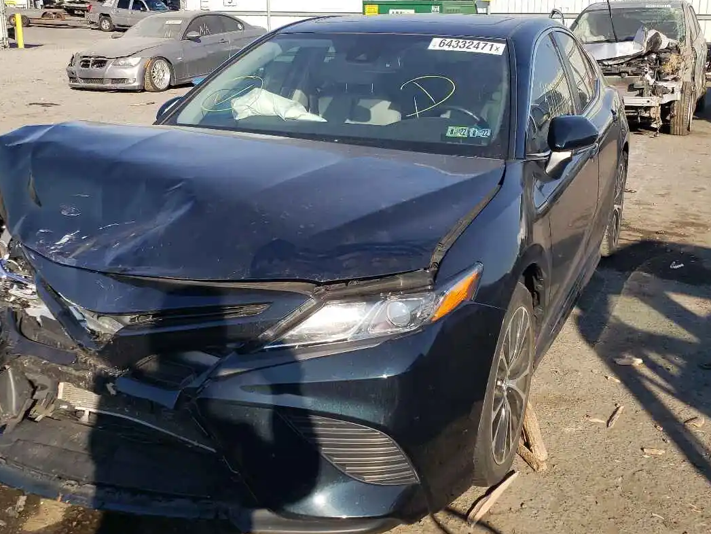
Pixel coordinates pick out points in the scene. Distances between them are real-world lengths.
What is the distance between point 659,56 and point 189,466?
1034 cm

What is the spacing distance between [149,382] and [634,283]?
386 centimetres

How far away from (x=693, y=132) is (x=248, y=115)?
9620 millimetres

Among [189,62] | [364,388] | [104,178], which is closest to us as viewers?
[364,388]

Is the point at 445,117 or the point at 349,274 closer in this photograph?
the point at 349,274

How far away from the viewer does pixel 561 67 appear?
4454 mm

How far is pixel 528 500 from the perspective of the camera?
10.1 feet

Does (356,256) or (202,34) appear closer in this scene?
(356,256)

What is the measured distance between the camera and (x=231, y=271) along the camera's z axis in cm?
239

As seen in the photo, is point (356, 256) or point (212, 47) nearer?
point (356, 256)

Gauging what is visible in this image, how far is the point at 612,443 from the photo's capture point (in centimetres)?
348

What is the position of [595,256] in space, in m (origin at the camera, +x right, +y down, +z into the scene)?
(1.35, -0.06, 4.68)

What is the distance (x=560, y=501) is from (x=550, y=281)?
851mm

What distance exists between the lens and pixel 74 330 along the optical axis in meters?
2.49

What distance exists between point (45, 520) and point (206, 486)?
83 cm

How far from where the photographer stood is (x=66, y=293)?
253 cm

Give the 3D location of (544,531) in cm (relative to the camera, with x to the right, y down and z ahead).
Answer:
(66, 92, 289)

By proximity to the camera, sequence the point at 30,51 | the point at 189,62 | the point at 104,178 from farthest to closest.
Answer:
the point at 30,51 → the point at 189,62 → the point at 104,178

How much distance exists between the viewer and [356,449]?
2.33 metres

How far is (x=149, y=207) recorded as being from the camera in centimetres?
268

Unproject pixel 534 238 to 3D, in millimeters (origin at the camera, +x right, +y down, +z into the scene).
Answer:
(666, -105, 3075)

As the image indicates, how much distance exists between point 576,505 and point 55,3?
50989 mm

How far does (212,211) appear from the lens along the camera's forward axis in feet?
8.53
